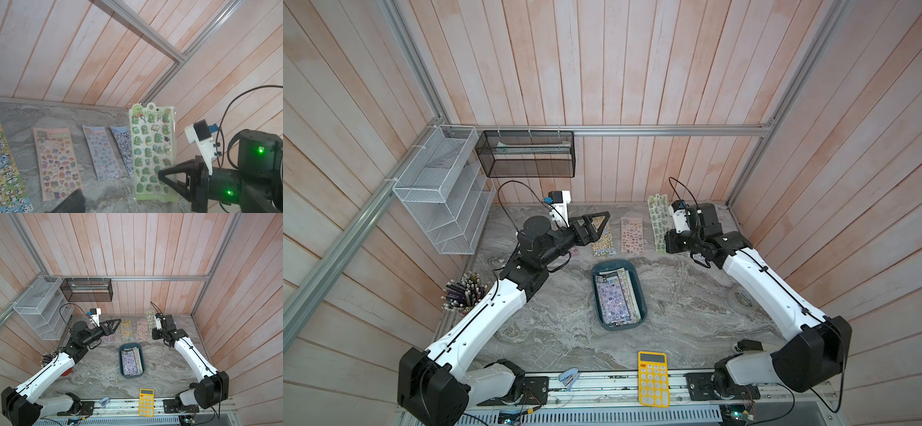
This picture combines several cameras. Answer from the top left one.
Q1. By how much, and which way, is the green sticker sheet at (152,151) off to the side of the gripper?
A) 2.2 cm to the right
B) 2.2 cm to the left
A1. B

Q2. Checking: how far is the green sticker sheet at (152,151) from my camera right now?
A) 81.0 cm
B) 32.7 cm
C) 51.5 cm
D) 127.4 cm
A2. B

